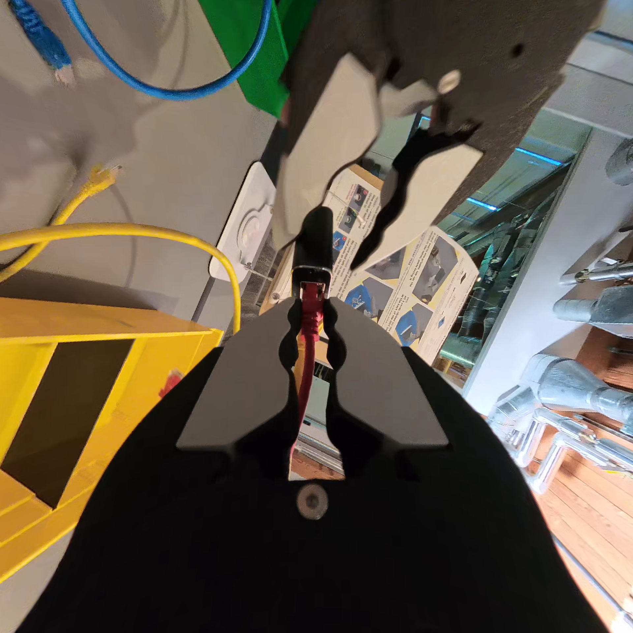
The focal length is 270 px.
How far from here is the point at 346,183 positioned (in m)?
0.45

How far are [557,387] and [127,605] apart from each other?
9.831 feet

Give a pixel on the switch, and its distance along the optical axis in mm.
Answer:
[313, 246], 142 mm

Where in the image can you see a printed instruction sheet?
[411, 274]

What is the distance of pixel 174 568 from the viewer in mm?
42

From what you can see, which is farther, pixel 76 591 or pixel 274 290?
pixel 274 290

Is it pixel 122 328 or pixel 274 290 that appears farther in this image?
pixel 274 290

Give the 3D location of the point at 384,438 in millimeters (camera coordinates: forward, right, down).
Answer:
(65, 17, 30)

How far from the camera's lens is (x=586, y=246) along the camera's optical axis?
2.53 meters

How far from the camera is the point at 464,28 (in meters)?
0.09

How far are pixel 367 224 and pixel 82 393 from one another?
0.46 meters

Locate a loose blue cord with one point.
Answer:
(157,91)

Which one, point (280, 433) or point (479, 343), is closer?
point (280, 433)

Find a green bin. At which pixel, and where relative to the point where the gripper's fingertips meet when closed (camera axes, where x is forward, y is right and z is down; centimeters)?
(262, 82), offset (18.1, -6.4, -28.0)

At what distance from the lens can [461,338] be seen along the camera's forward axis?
165.03 inches

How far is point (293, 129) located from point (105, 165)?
242mm

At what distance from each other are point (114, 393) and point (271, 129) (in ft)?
1.66

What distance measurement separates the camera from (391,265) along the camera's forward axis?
1.636 ft

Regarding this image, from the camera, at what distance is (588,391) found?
1973mm

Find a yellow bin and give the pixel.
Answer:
(85,342)

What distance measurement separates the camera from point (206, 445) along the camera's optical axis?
2.51 inches

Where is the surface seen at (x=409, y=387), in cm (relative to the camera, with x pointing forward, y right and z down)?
(7.9, 2.8, 2.1)

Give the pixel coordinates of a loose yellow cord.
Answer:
(137, 229)
